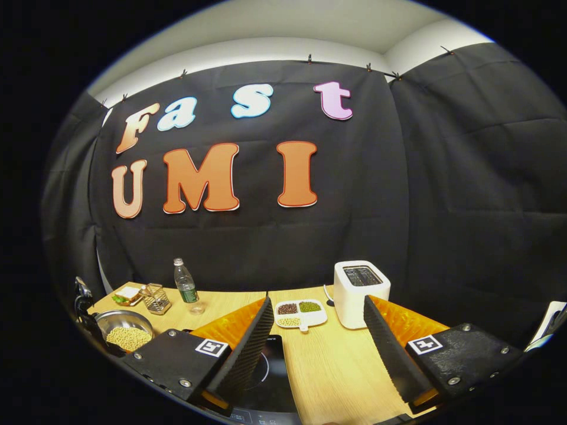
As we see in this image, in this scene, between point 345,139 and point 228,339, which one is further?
point 345,139

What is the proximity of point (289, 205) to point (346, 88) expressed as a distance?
0.816m

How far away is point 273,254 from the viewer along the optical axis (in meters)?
0.803

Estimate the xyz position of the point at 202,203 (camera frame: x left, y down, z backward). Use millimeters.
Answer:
(360, -43, -777)

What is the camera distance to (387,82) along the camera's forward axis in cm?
80.1

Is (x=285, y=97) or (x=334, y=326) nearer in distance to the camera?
(x=334, y=326)

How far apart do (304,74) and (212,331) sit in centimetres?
119.4

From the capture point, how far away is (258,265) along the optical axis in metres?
0.801

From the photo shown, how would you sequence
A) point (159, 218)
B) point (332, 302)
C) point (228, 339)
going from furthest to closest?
point (159, 218) > point (332, 302) > point (228, 339)

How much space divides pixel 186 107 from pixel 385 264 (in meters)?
1.363

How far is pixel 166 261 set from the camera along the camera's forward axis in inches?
30.36

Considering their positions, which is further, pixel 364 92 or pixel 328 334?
pixel 364 92

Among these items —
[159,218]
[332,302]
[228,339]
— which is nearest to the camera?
[228,339]

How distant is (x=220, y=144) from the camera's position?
2.522 ft

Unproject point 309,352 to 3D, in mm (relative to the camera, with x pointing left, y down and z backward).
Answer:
(-42, 380, -333)

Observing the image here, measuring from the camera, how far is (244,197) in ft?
2.586

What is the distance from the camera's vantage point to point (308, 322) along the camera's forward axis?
45.3 centimetres

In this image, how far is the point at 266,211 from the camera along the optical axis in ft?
2.612

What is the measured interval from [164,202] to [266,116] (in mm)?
649

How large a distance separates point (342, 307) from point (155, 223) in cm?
86.9

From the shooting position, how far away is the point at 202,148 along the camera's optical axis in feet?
2.513

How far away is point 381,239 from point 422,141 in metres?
0.612

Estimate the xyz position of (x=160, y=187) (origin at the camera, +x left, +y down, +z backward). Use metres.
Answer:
(0.589, -0.134, -0.744)
